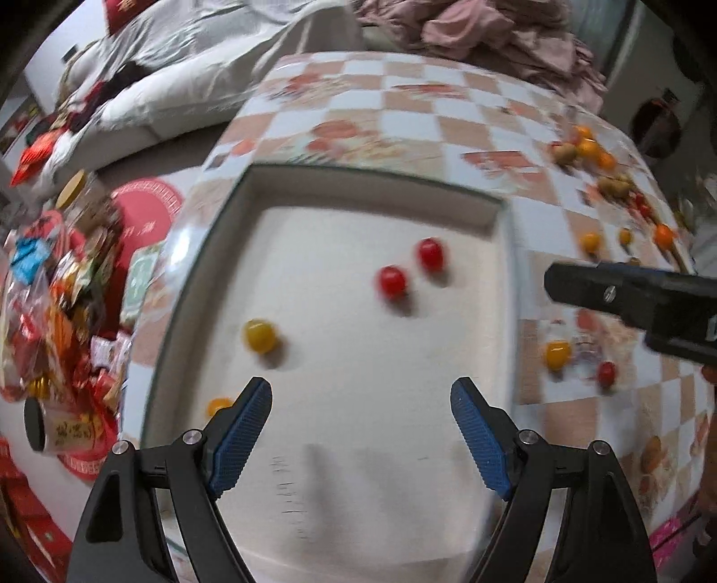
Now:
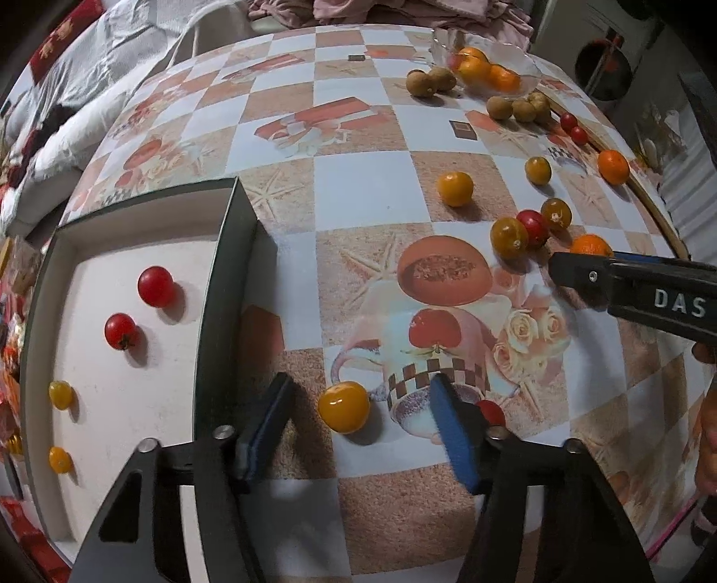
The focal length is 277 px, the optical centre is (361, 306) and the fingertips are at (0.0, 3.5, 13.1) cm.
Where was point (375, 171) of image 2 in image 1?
[549, 218]
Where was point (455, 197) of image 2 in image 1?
[591, 247]
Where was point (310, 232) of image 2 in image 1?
[525, 249]
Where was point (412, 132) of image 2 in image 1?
[561, 193]
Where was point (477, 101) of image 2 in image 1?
[588, 175]
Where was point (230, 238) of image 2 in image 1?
[509, 242]
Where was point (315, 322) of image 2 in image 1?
[534, 304]
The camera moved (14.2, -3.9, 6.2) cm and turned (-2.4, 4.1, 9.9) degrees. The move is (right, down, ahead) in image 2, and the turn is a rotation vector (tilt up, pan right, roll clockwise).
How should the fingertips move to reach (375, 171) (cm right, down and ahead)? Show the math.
Match in image 1: (549, 218)
Lens distortion: too large to triangulate
Depth by eye ~ 16.2 cm
Right of the camera ~ 0.9 cm
Down from the camera ~ -8.6 cm
From the fingertips = (right, down, depth) - fingertips = (0.9, -8.6, 16.2) - (0.0, 3.5, 13.1) = (0.9, -12.1, 3.1) cm
Between the fingers? no
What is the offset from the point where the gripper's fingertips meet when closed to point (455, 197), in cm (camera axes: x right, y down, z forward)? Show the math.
Match in image 1: (591, 247)
Lens distortion: too large to triangulate
Depth by eye ~ 14.2 cm
Right of the camera ~ 5.4 cm
Down from the camera ~ -6.2 cm
From the fingertips = (right, down, depth) - fingertips = (5.4, -6.2, 14.2) - (0.0, 3.5, 13.1) = (5.4, -9.7, 1.1) cm
Between the fingers? no
